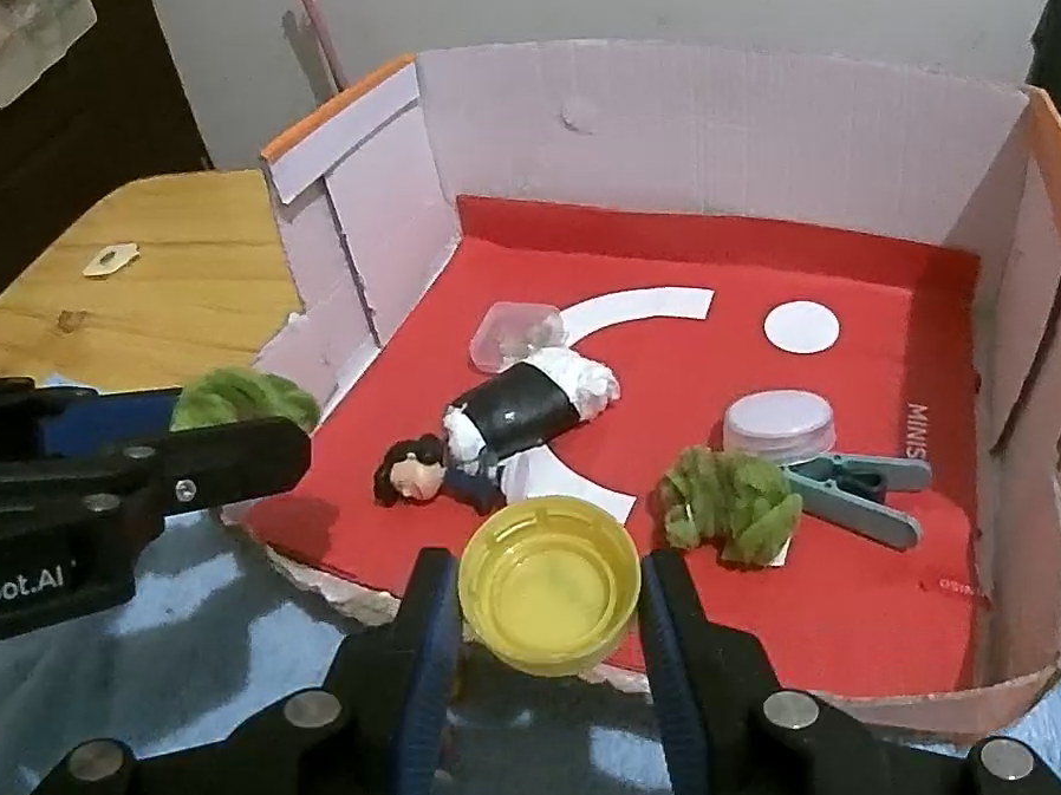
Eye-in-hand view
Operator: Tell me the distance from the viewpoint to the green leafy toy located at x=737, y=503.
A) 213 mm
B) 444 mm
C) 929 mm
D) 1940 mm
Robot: A)
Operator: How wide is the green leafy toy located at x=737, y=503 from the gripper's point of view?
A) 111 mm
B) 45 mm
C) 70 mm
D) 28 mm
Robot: D)
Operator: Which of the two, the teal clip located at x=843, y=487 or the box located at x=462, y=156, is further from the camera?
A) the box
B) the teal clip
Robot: A)
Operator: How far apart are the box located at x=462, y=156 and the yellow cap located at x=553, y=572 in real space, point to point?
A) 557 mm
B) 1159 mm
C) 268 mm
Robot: C)
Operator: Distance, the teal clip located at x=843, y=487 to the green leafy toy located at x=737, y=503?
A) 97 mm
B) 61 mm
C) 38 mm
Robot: C)
